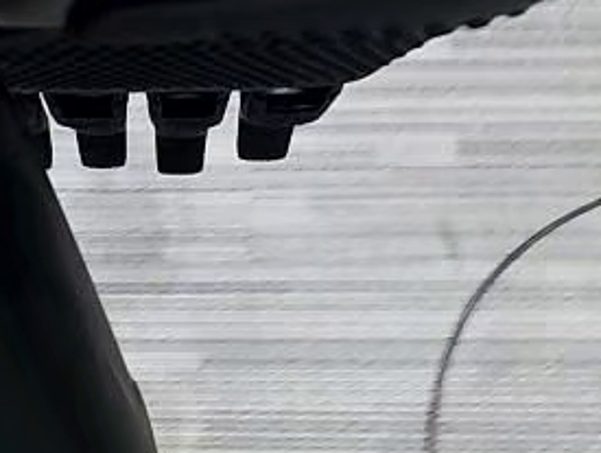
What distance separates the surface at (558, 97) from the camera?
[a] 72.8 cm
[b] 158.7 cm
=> a
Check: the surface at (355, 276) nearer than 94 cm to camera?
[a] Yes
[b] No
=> a
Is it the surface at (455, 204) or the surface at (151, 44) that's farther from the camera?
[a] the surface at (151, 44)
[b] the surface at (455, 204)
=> b
